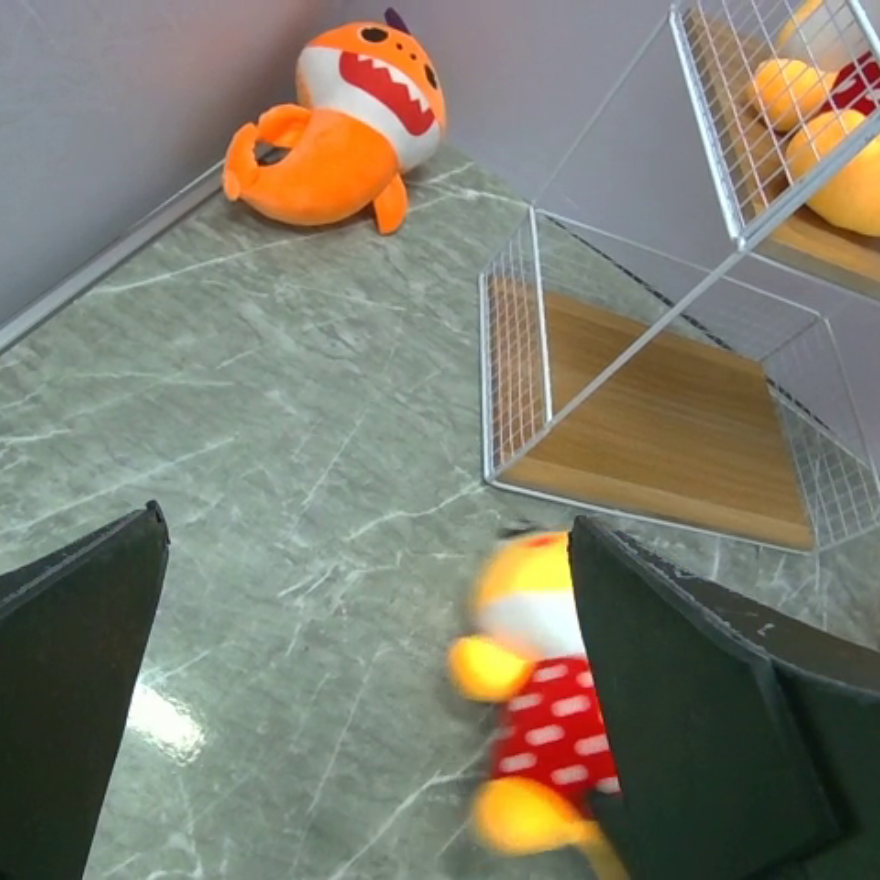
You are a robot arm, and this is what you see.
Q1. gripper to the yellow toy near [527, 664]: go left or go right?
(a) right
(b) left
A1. (a)

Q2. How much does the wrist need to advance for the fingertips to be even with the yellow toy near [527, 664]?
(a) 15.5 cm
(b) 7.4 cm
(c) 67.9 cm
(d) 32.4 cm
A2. (b)

